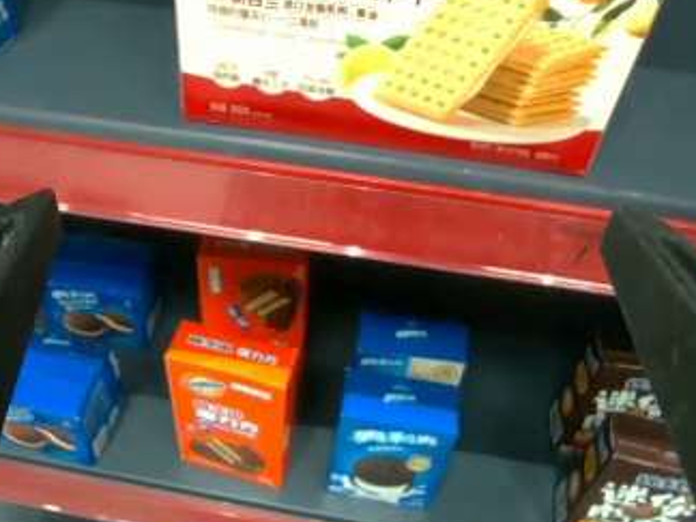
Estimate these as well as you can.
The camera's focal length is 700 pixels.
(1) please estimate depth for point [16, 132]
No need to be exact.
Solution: around 33 cm
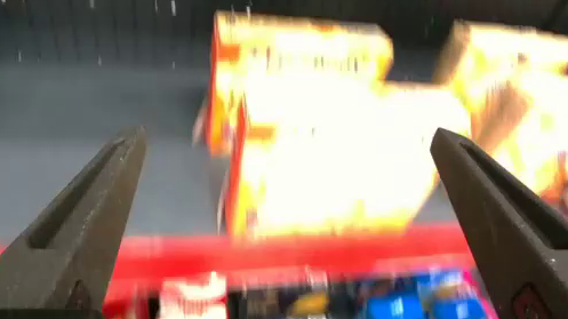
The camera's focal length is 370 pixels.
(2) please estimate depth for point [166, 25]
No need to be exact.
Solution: around 47 cm
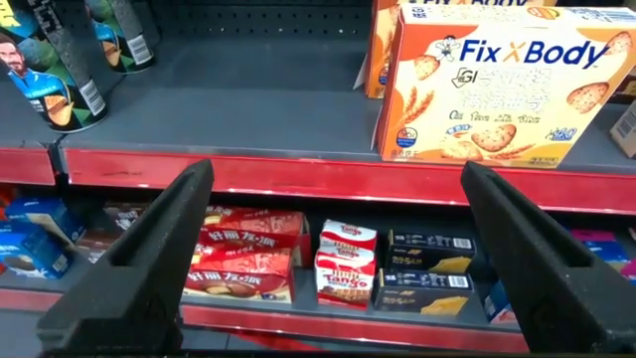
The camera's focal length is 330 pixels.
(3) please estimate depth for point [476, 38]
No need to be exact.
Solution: around 23 cm
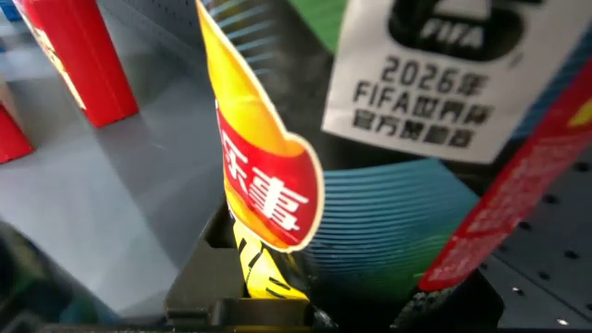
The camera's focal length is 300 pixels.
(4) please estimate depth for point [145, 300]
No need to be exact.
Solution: around 24 cm
